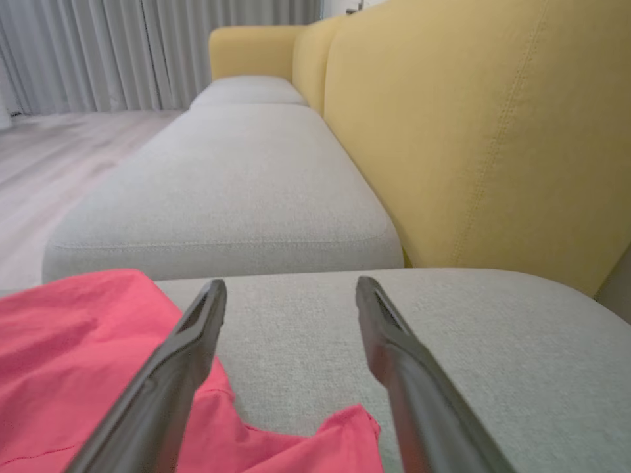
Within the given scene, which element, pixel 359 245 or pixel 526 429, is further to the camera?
pixel 359 245

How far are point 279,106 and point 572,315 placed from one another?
1151 millimetres

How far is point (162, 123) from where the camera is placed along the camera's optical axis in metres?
2.620

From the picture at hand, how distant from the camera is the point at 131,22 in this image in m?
2.771

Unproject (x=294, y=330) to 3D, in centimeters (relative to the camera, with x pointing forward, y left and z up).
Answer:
(25.3, 1.6, -7.5)

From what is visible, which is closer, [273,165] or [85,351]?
[85,351]

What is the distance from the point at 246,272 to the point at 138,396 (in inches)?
15.42

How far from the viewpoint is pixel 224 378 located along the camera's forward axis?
0.178 m

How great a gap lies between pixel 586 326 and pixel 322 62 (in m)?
1.349

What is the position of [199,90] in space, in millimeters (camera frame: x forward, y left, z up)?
(3116, 1110, 1396)

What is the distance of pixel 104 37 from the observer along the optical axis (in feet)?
9.109

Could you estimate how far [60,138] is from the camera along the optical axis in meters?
2.190

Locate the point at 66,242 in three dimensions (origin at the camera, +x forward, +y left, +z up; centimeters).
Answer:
(43.3, 35.8, -0.8)

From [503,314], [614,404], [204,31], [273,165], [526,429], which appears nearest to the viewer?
[526,429]

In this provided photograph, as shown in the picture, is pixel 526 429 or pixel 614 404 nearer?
pixel 526 429

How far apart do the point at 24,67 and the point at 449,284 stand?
3995 mm

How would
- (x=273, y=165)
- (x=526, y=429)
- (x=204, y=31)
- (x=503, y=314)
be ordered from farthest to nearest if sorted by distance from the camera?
(x=204, y=31)
(x=273, y=165)
(x=503, y=314)
(x=526, y=429)

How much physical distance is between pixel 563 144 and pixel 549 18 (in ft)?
0.444

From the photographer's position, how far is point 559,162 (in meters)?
0.415

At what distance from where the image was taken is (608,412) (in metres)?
0.212

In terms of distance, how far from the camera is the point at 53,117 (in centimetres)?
280.9

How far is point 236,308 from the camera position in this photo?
10.92 inches

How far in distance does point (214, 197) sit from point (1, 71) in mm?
3688
